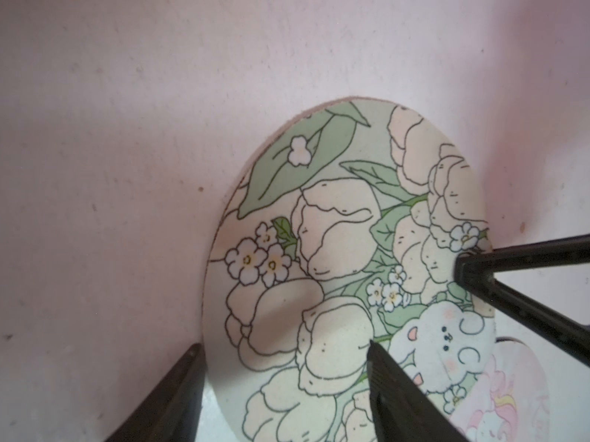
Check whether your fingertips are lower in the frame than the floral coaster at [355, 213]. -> yes
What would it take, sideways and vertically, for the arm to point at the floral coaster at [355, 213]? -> right: 0.034 m / up: 0.037 m
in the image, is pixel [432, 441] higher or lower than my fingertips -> lower
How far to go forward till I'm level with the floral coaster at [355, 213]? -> 0.043 m
